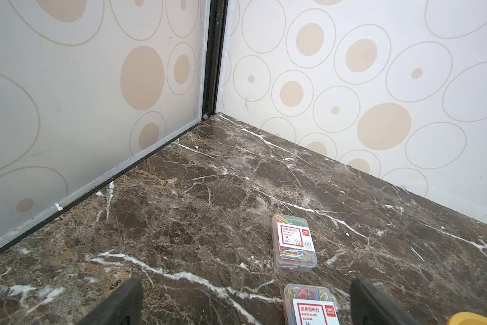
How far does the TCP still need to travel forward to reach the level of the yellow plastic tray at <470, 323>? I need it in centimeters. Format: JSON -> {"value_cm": 5.4}
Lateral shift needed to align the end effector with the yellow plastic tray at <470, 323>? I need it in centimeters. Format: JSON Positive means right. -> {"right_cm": 21.8}
